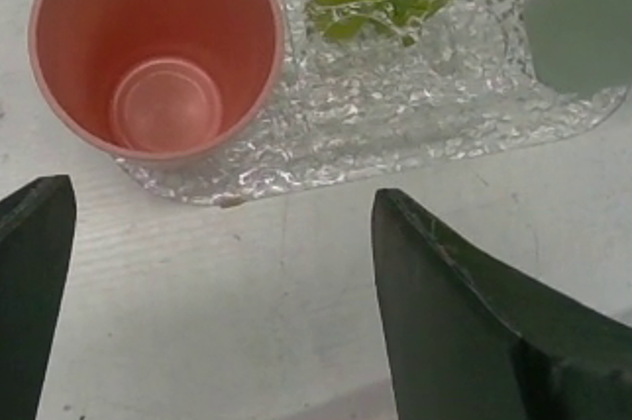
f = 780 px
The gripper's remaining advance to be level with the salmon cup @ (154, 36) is 0.181 metres.
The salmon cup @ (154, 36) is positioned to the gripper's left.
